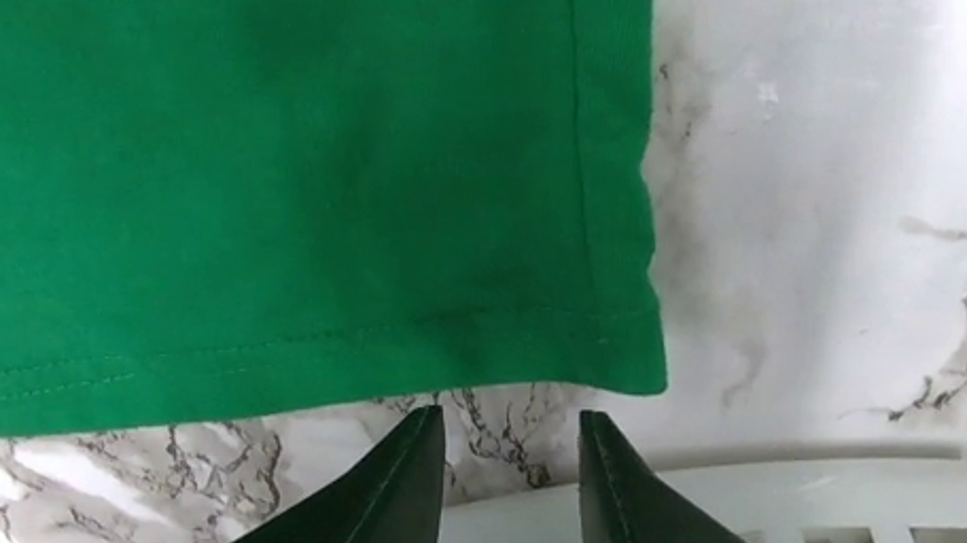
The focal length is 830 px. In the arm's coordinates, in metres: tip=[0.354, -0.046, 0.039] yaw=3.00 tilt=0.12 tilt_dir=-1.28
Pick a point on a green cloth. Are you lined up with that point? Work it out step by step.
Green cloth: pixel (255, 98)
Where the gripper would land: (518, 351)
Gap right in the image ≈ -0.039 m
Gap up in the image ≈ 0.054 m
Image right, in the arm's axes = (cos(yaw), sin(yaw)) = (cos(3.00), sin(3.00)) = (-0.990, 0.141)
Image up, in the arm's axes = (-sin(yaw), cos(yaw)) = (-0.141, -0.990)
Move = gap right × image right + gap up × image up = -0.039 × (-0.990, 0.141) + 0.054 × (-0.141, -0.990) = (0.031, -0.059) m
New position = tip + move = (0.354, -0.046) + (0.031, -0.059) = (0.385, -0.105) m
Length of the move = √(0.031² + (-0.059)²) = 0.067 m
Lined up (within 0.02 m)? 0.067 ≥ 0.02, so no
